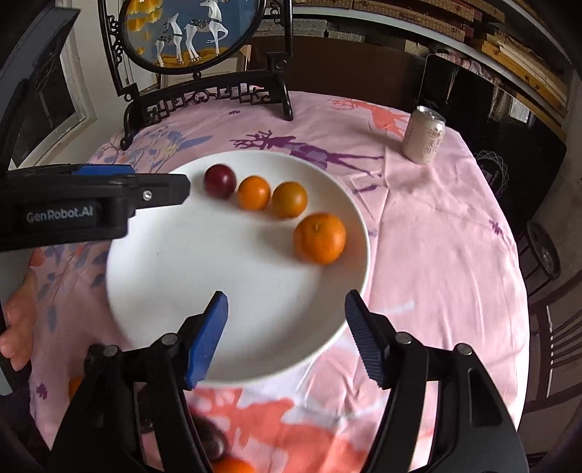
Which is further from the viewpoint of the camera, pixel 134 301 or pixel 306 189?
pixel 306 189

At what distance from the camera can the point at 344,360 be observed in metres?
0.158

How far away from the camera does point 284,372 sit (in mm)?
126

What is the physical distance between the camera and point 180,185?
119mm

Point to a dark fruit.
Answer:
(214, 440)

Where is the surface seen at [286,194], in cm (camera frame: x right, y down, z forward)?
(-0.1, -4.2, 21.5)

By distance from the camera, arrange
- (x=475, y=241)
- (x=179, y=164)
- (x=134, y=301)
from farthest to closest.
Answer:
1. (x=179, y=164)
2. (x=475, y=241)
3. (x=134, y=301)

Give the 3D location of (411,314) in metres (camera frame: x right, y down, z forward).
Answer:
(0.114, 0.071, 0.175)

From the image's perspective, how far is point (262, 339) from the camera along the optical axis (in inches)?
6.46

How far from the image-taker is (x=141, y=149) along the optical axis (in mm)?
359

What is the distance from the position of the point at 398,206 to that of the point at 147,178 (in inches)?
10.15

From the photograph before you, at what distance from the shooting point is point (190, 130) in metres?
0.378

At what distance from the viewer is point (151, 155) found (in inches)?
13.31

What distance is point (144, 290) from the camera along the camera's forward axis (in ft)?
0.595

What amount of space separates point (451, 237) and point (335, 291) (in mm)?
174

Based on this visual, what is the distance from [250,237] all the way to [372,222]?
0.134 meters

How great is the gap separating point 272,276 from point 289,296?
0.025 metres

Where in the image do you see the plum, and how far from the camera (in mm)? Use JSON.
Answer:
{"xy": [219, 181], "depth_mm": 232}

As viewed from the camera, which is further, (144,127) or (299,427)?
(144,127)
